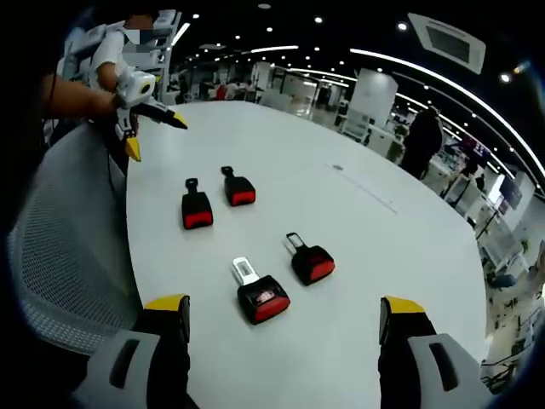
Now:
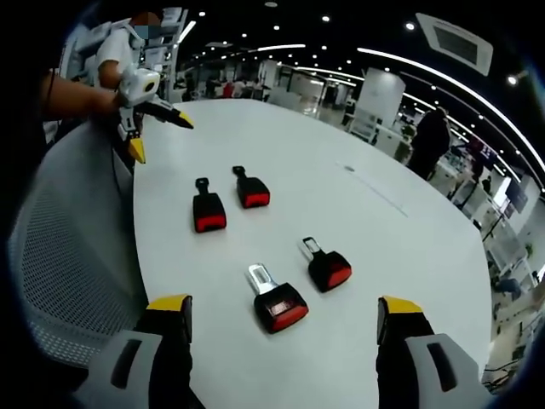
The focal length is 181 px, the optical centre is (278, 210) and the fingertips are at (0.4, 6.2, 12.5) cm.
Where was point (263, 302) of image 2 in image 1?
[245, 294]
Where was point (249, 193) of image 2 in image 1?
[235, 192]
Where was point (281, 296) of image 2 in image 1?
[263, 287]
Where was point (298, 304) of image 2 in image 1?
[279, 295]
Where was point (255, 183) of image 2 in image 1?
[241, 182]
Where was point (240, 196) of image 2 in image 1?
[227, 195]
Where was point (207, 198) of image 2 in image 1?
[195, 197]
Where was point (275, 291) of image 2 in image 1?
[257, 283]
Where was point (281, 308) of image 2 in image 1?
[263, 299]
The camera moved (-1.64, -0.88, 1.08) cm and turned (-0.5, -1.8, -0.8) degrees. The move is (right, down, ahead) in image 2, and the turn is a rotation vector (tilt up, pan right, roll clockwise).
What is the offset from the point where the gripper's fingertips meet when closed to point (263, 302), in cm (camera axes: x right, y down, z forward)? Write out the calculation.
Match in image 1: (245, 294)
Lens distortion: too large to triangulate
Depth ~ 17.9 cm
Right of the camera ~ -1.6 cm
Down from the camera ~ 10.1 cm
Offset = (right, down, depth) - fingertips = (-1.6, 10.1, 17.9) - (0.4, 6.2, 12.5) = (-2.0, 3.9, 5.4) cm
Would closing now pinch that exact spot? no
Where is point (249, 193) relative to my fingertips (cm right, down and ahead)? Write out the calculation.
Match in image 1: (235, 192)
Lens distortion: small
With the camera's turn undone = (235, 192) rotated by (0.5, 1.8, 0.8) degrees = (241, 190)
Shift in x = 241 - 249 = -8 px, too small to triangulate
Depth ~ 31.9 cm
Right of the camera = (x - centre x) * depth / focal length = (249 - 278) * 31.9 / 181 = -5.1 cm
Down from the camera = (y - centre y) * depth / focal length = (193 - 210) * 31.9 / 181 = -3.0 cm
Offset = (right, down, depth) - fingertips = (-5.1, -3.0, 31.9) - (0.4, 6.2, 12.5) = (-5.5, -9.2, 19.4) cm
Would closing now pinch that exact spot? no
